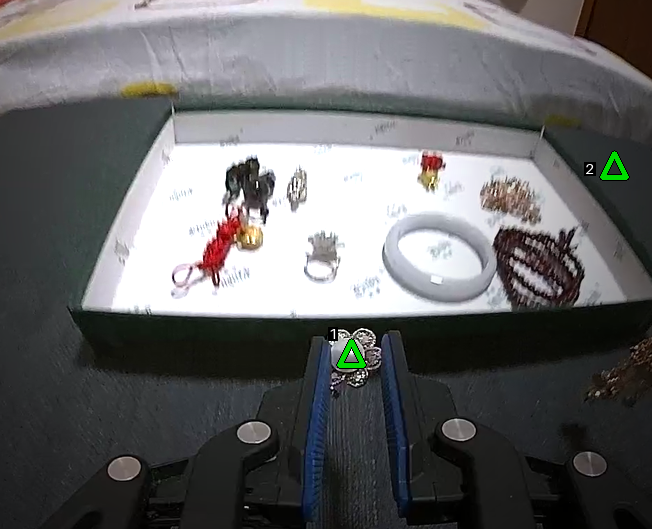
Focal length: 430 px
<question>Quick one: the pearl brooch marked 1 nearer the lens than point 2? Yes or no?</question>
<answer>yes</answer>
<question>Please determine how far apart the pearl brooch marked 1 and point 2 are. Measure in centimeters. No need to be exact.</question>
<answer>47 cm</answer>
